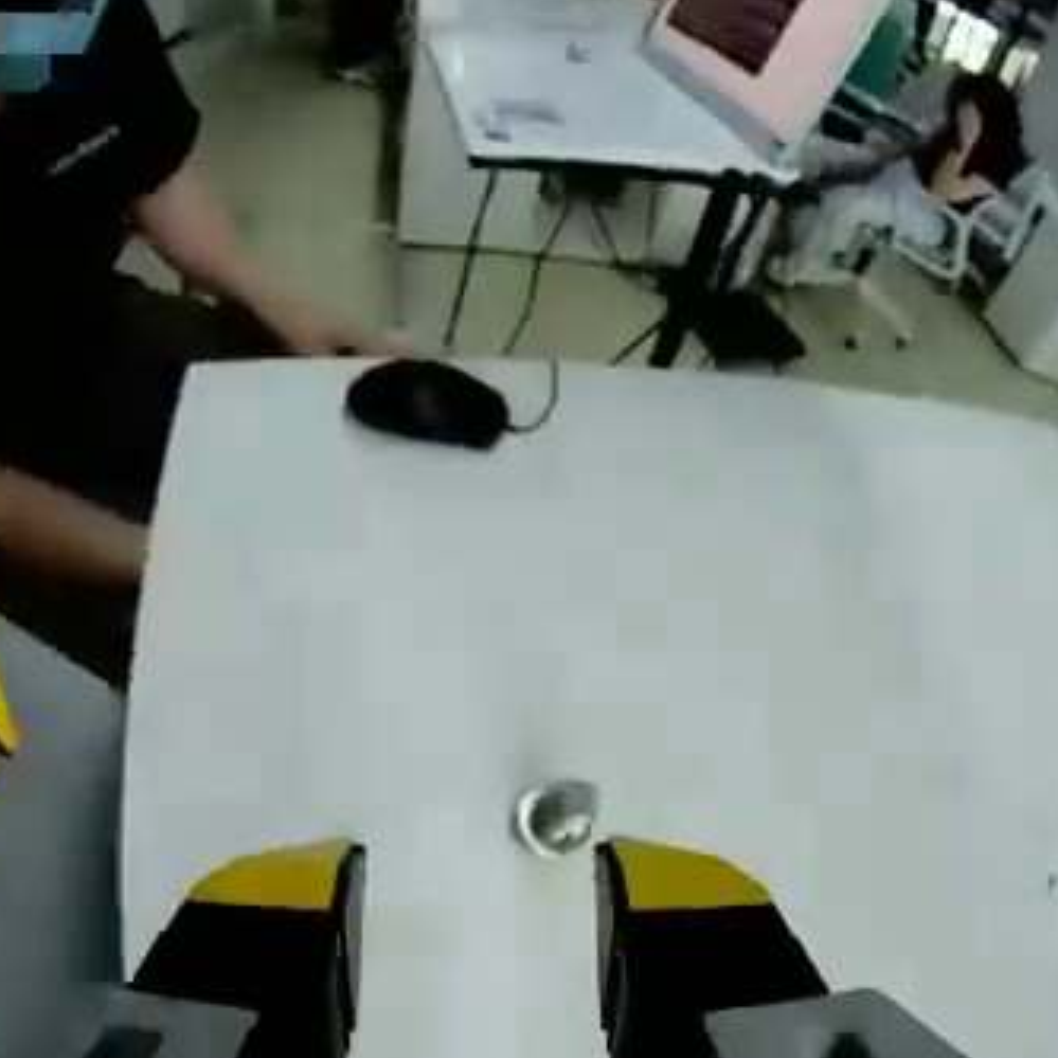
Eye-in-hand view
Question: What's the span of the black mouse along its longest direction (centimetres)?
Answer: 10.7 cm.

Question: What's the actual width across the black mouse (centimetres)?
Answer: 5.6 cm.

